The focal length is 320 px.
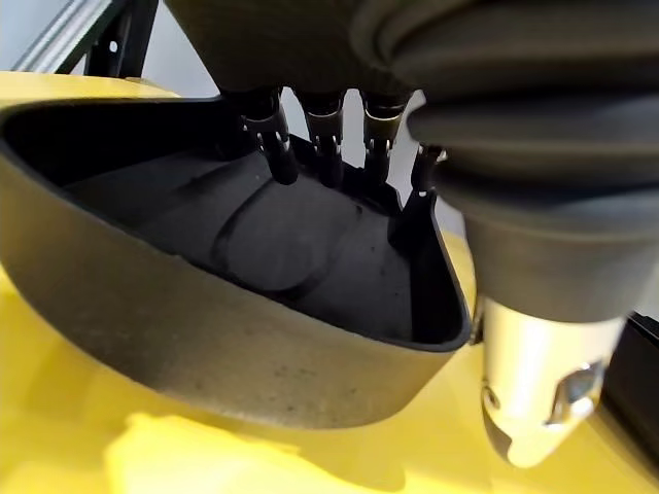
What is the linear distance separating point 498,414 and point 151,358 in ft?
0.266

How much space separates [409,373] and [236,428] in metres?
0.060

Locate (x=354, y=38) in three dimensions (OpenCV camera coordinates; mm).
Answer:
(4, -45, 64)

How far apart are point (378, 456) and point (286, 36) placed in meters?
0.132

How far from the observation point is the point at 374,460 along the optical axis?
117mm

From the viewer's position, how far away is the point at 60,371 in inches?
3.69

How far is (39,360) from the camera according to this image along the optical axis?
93 mm

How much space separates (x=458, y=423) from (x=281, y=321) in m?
0.127

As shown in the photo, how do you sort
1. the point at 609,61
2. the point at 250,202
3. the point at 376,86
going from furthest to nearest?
1. the point at 250,202
2. the point at 376,86
3. the point at 609,61

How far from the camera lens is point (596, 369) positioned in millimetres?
65

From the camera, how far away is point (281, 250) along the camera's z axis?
0.164m

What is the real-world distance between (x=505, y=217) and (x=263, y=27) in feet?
0.204

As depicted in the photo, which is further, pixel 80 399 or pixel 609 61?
pixel 80 399

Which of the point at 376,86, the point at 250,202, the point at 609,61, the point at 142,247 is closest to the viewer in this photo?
the point at 609,61

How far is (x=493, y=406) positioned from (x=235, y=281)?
0.066 metres

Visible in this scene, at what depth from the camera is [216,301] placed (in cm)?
6.5

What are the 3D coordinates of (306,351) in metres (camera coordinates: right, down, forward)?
(-0.007, 0.019, 0.070)

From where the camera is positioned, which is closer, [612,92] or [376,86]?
[612,92]

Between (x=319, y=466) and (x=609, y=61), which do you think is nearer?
(x=609, y=61)

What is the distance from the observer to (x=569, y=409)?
2.73 inches

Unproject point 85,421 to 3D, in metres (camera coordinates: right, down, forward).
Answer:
(-0.068, 0.042, 0.087)

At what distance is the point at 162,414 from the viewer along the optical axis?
0.097 metres

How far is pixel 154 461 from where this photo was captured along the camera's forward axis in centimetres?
8.8
